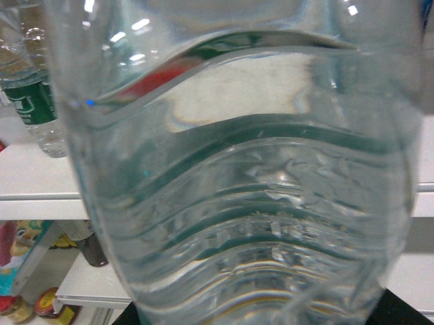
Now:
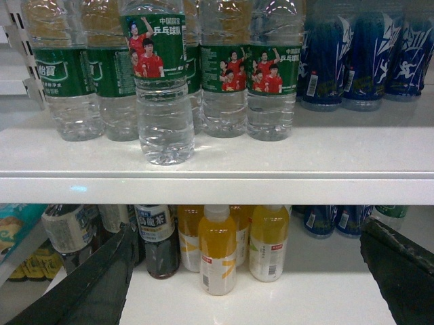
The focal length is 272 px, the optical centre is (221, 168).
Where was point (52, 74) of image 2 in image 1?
[21, 107]
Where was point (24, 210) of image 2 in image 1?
hidden
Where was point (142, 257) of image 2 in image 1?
hidden
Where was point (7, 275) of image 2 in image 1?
[41, 255]
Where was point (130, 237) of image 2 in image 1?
on the gripper
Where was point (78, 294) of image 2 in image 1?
on the gripper
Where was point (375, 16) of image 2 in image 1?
out of view
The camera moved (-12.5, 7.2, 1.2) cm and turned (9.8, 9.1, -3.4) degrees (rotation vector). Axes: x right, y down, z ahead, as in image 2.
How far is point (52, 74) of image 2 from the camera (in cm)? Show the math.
In image 1: (21, 107)
Lens distortion: small
With the camera's turn undone = (21, 107) rotated by (-9.8, -9.1, 3.4) degrees = (-44, 135)
Parallax in x = -44 - 52 = -96 px
Pixels from centre = -44 - 221 = -265 px
Depth = (focal length * move right - pixels from centre * move ahead) / parallax = (272 * (-12.5) - (-265) * 1.2) / (-96) = (-3400 - (-318)) / (-96) = -3082 / (-96) = 32.1 cm
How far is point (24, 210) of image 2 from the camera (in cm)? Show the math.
In image 1: hidden, so can't triangulate
Depth ~ 55.6 cm
